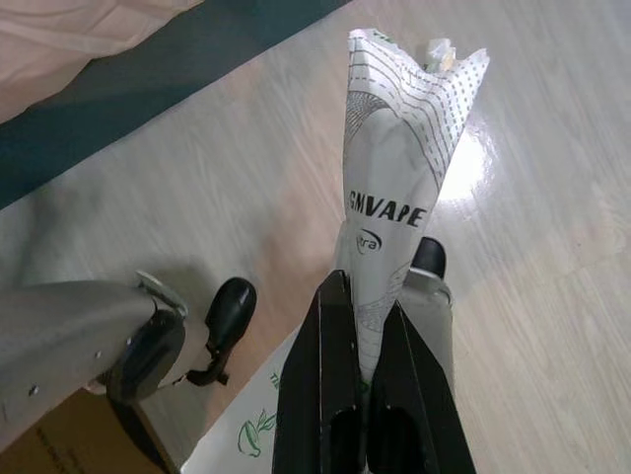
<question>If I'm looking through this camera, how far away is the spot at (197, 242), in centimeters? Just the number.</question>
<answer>68.4</answer>
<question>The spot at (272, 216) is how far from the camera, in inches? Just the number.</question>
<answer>26.0</answer>
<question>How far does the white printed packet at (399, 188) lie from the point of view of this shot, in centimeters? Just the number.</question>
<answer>6.6</answer>
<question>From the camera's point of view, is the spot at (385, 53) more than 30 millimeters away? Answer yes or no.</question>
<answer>Yes</answer>
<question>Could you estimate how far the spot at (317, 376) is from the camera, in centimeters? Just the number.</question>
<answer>6.7</answer>
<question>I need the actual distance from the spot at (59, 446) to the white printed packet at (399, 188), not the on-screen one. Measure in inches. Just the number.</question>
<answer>28.4</answer>
